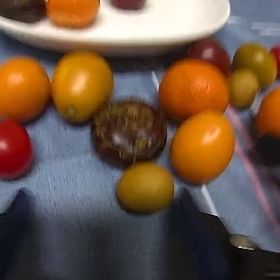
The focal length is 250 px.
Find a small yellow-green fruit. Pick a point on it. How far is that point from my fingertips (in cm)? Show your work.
Where the fingertips would meet: pixel (102, 194), depth ~ 13.1 cm
Small yellow-green fruit: pixel (144, 186), depth ~ 11.2 cm
Forward = object depth - fingertip depth = 11.2 - 13.1 = -1.9 cm
Right of the fingertips ~ 1.9 cm
Down from the fingertips ~ -0.8 cm
Total distance = sqrt(forward**2 + right**2 + down**2) = sqrt((-1.9)**2 + 1.9**2 + (-0.8)**2) = 2.8 cm
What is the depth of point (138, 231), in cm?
11.7
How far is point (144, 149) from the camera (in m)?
0.126
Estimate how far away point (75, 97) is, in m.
0.132
